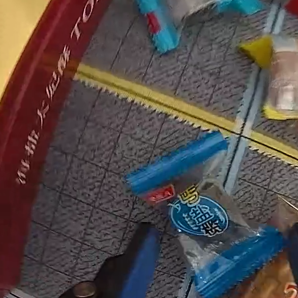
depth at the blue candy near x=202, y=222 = 11.3 cm.
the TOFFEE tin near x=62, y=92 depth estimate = 13.2 cm.
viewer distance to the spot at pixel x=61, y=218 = 13.2 cm.
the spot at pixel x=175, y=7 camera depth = 12.5 cm.
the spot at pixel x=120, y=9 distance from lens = 14.5 cm.
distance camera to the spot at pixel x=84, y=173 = 13.4 cm.
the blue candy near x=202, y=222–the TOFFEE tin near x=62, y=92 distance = 8.1 cm.
